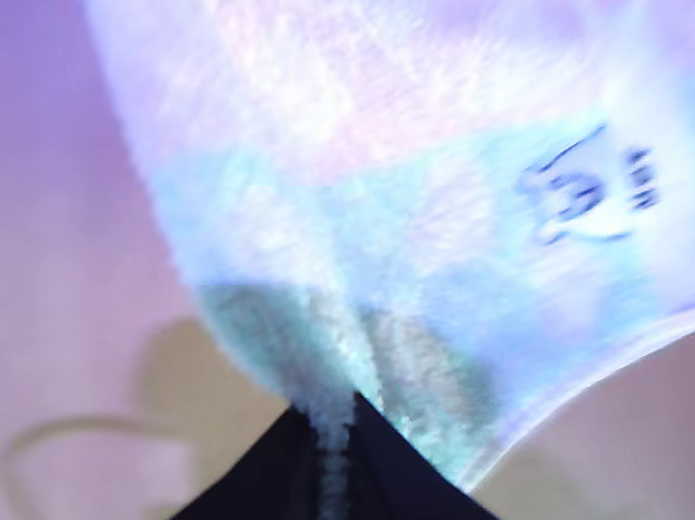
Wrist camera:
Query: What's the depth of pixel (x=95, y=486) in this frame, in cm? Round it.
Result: 19
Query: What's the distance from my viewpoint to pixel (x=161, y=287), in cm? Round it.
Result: 19
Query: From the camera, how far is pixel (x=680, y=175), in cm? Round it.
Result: 21
